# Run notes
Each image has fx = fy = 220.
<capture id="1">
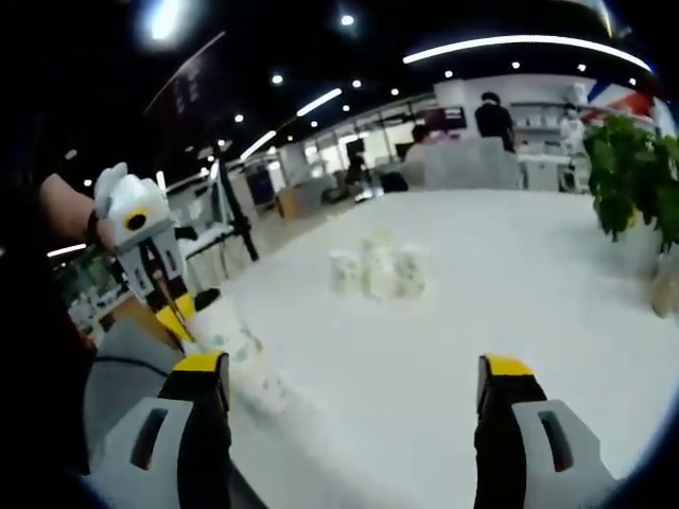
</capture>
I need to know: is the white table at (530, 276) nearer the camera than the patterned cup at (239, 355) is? Nope.
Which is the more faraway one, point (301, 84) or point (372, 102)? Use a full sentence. Looking at point (301, 84) and point (372, 102), the one further back is point (372, 102).
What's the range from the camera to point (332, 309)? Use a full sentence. Relative to the camera, point (332, 309) sits at a depth of 40 centimeters.
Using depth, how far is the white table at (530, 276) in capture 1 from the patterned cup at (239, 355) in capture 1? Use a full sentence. Measured point to point, the white table at (530, 276) in capture 1 and the patterned cup at (239, 355) in capture 1 are 45 centimeters apart.
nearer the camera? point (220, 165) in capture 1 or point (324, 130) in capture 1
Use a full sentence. When point (220, 165) in capture 1 and point (324, 130) in capture 1 are compared by distance to the camera, the closer is point (220, 165) in capture 1.
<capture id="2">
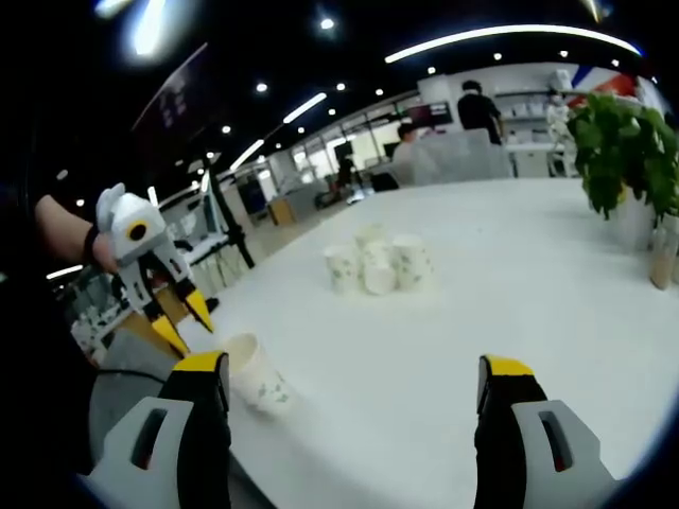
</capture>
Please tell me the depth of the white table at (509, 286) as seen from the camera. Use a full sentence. From the viewpoint of this photo, the white table at (509, 286) is 28 centimeters away.
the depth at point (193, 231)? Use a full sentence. The distance between the lens and point (193, 231) is 443 centimeters.
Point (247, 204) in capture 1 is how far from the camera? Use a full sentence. Point (247, 204) in capture 1 sits 489 centimeters from the camera.
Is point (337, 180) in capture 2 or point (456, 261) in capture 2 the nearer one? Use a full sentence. Of point (456, 261) in capture 2 and point (337, 180) in capture 2, the one nearer the lens is point (456, 261) in capture 2.
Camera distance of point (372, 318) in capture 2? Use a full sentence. Point (372, 318) in capture 2 is at a depth of 33 centimeters.
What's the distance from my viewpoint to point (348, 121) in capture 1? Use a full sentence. The depth of point (348, 121) in capture 1 is 480 centimeters.
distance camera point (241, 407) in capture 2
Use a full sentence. The camera sees point (241, 407) in capture 2 at a depth of 23 centimeters.
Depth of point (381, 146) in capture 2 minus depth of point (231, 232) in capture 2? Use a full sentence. The distance from the camera to point (381, 146) in capture 2 minus the distance to point (231, 232) in capture 2 comes out to 413 centimeters.
